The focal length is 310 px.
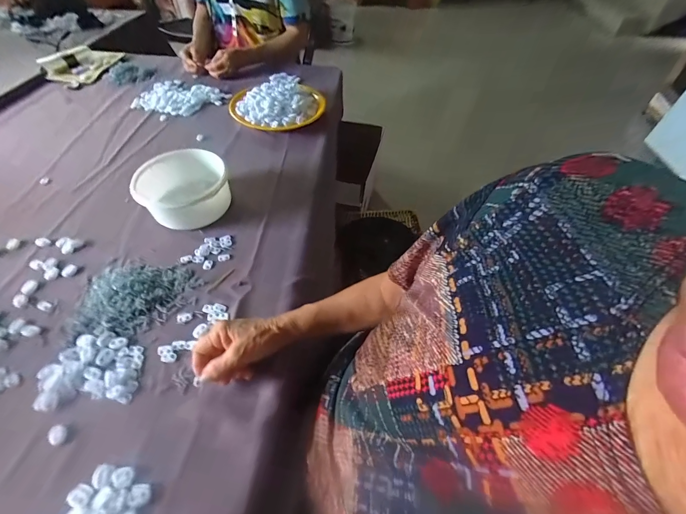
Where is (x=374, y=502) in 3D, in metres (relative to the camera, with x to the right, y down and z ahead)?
(0.026, 0.201, 0.251)

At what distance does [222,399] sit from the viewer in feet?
1.26

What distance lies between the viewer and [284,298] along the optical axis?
19.45 inches

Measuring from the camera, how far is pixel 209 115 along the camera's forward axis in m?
0.83

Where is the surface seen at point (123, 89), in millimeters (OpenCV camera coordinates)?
(-630, -483, 884)

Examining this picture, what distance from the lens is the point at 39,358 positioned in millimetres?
416

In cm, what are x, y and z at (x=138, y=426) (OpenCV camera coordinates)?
(-24.8, 20.6, 37.3)

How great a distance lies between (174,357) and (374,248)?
572 mm

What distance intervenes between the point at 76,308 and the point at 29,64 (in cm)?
99.2

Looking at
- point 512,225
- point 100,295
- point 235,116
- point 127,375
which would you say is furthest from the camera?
point 235,116

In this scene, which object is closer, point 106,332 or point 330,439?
point 330,439

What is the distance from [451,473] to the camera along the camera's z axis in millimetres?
194

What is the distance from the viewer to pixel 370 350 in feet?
0.93

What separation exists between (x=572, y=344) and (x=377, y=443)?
0.575ft

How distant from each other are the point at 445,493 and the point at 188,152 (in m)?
0.64

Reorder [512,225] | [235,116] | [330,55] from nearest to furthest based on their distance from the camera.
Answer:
1. [512,225]
2. [235,116]
3. [330,55]

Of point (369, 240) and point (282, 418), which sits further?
point (369, 240)

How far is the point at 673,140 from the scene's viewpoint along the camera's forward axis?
1.18 metres

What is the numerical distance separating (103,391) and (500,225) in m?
0.49

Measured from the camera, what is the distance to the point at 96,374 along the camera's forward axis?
0.40 m

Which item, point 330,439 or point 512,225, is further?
point 330,439

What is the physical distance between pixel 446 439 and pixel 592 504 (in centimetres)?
7.4

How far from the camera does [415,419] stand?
214mm
